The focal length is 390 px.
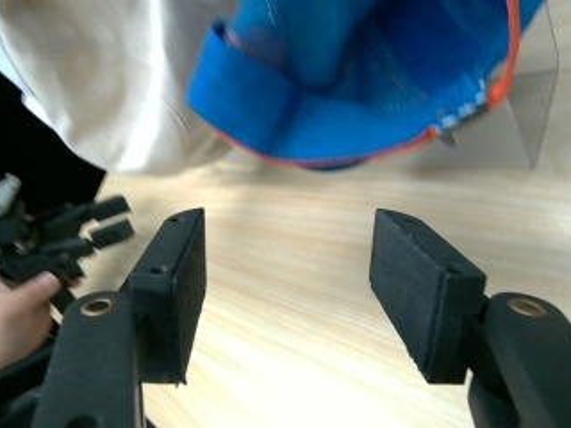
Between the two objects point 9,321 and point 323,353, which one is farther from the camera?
point 9,321

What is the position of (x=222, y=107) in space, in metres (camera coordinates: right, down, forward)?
(-0.026, -0.043, 0.156)

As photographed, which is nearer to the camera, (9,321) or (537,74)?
(537,74)

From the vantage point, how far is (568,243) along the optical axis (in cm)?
19.7

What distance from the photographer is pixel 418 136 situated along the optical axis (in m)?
0.152

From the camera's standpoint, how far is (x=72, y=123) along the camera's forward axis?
0.714 ft

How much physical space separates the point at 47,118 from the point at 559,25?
0.307m

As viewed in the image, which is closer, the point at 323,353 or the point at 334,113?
the point at 334,113

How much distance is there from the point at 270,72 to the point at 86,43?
0.115 metres

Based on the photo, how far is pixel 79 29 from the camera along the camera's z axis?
0.193 m

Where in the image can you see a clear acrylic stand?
(530,116)

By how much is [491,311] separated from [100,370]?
0.063m

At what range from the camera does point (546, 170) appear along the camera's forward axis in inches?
8.46

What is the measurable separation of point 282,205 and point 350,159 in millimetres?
169

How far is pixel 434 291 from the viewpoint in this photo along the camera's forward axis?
74mm

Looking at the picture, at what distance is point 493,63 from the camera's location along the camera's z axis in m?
0.170

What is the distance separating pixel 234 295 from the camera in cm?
32.4

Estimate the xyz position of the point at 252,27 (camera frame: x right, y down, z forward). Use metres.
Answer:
(-0.013, -0.070, 0.144)
